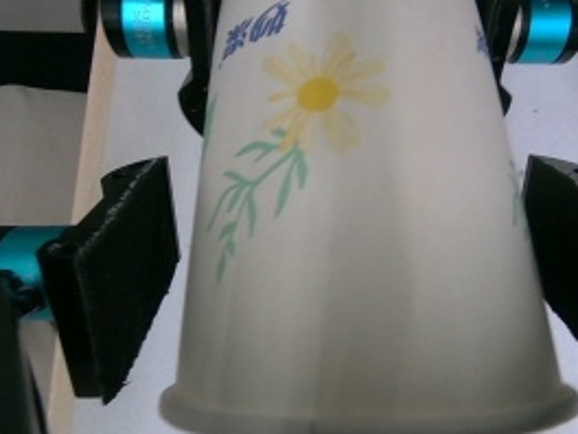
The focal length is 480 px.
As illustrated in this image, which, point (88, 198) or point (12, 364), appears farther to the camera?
point (88, 198)

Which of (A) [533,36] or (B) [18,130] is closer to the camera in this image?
(A) [533,36]

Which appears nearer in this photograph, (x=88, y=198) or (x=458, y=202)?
(x=458, y=202)

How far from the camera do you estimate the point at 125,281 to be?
0.264 feet

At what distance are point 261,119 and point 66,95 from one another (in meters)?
0.40

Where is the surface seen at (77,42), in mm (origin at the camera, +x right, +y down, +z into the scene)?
(-209, -173, 478)

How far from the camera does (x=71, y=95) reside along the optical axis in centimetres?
41.5

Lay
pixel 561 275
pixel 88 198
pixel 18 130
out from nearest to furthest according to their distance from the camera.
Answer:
pixel 561 275
pixel 88 198
pixel 18 130

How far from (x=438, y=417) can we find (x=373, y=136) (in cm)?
3.8

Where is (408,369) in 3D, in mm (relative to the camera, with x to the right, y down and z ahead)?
(16, 20, 61)

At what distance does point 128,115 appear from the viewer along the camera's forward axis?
9.52 inches

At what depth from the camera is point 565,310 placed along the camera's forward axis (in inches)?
3.38

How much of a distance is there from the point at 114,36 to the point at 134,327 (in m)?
0.06

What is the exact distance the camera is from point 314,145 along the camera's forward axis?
2.50 inches

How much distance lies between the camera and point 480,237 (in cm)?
6.5

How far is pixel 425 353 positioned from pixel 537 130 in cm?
22.6

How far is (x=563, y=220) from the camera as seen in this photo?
0.08 metres

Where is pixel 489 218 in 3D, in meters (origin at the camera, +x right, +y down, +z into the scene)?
(0.029, 0.000, 0.066)

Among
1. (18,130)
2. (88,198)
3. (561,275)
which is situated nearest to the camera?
(561,275)

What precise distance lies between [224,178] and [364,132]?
0.078 feet

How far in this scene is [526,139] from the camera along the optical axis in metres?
0.24

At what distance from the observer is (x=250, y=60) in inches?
2.88

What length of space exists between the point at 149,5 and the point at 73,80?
0.41m
